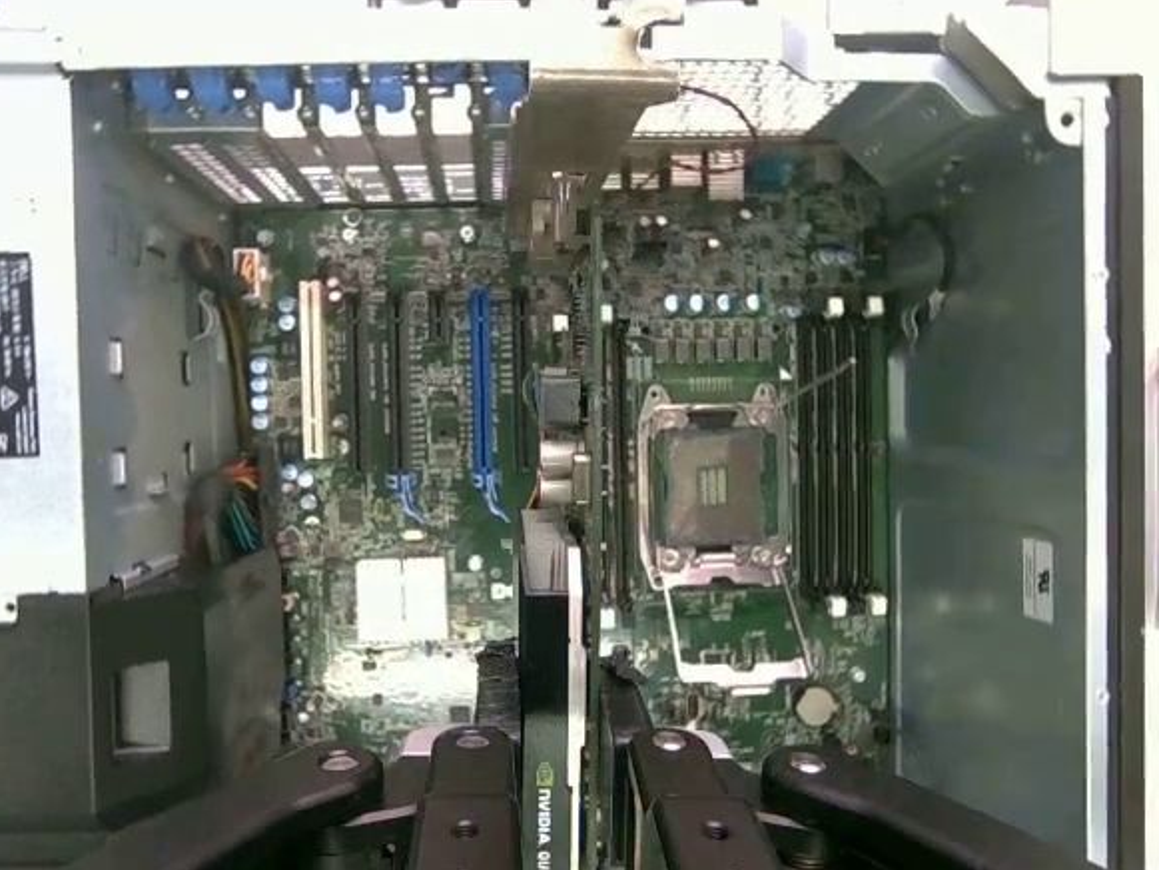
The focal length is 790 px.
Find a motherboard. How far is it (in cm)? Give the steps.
Position in the image: (673, 388)
Edge pixels: (275, 497), (882, 448)
Span in the image = sqrt((882 - 275)**2 + (497 - 448)**2) = 609 px
Real span ~ 30.6 cm
Distance from the camera = focal length * real span / span in the image = 790 * 30.6 / 609 = 39.7 cm
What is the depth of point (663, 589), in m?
0.394
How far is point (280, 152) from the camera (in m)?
0.307
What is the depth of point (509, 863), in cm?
7.7
